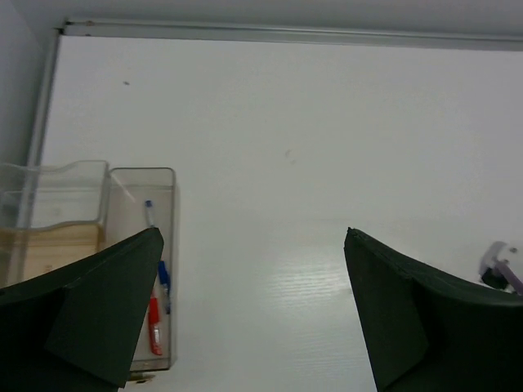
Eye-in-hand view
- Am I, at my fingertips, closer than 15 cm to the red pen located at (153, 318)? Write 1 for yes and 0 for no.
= 0
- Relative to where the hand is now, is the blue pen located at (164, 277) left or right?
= left
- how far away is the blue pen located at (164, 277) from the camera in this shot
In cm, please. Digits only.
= 39.9
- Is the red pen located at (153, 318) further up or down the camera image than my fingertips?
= down
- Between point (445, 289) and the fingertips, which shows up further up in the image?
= the fingertips
